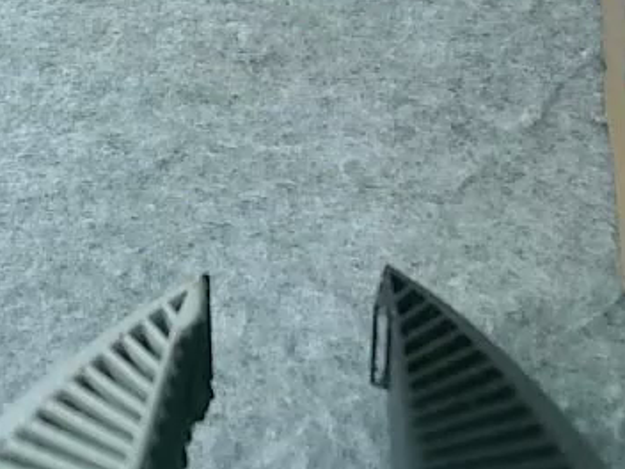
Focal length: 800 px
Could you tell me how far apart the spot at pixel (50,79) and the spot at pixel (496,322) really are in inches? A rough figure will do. 7 in
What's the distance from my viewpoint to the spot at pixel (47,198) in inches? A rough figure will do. 10 in
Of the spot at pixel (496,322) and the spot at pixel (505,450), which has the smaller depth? the spot at pixel (505,450)
